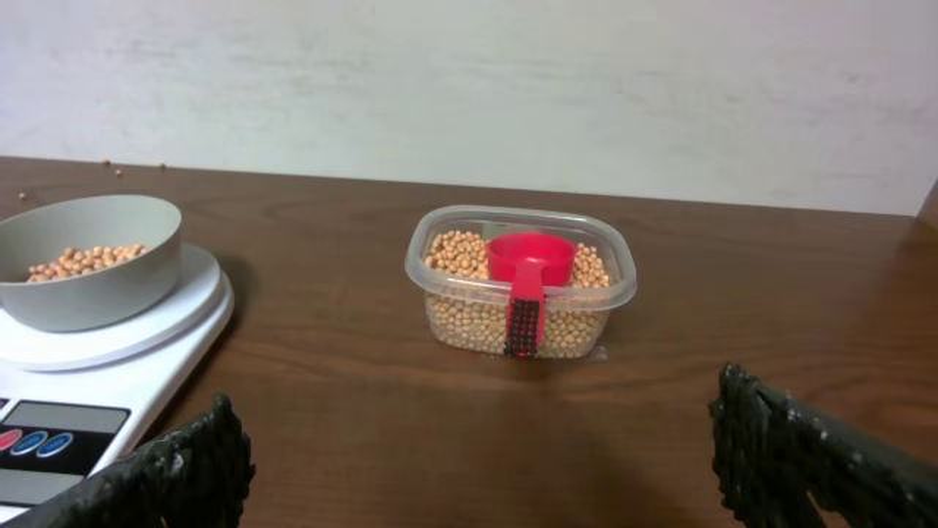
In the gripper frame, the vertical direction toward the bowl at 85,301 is down.
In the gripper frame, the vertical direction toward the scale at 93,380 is down.
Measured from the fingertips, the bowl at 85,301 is 11.4 inches away.
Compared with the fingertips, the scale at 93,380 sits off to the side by 8.8 inches to the left.
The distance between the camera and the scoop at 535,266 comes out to 12.7 inches.
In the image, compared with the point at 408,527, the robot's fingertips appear higher.
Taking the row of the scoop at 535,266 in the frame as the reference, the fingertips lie below it.
